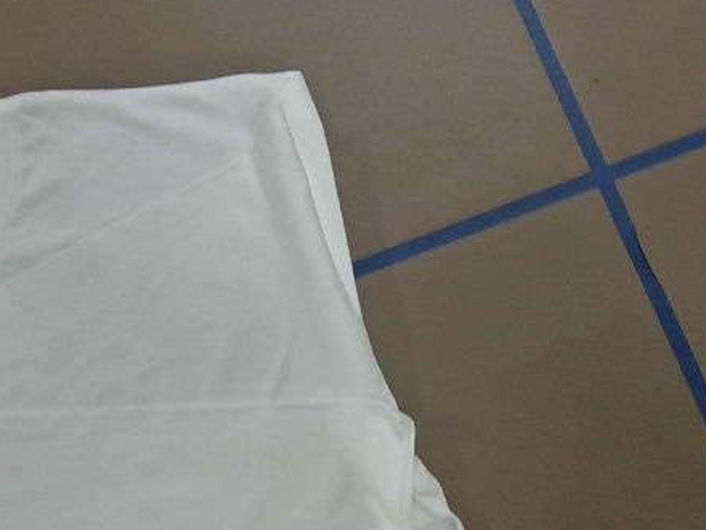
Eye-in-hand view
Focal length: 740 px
Tell me how far into the scene the spot at (61, 68) sits, measured from the camera. (Unit: inches)
Maybe 19in.
How far is the spot at (63, 179) from the spot at (20, 440) in inches?
6in or so.
the camera and the spot at (244, 339) less than 11in apart?
no
How much distance lies between the spot at (663, 167) and the spot at (61, 68), point to point in inches?
My estimate is 15in.
Distance of the spot at (355, 421) from the lens in inches?
It's about 16in away.
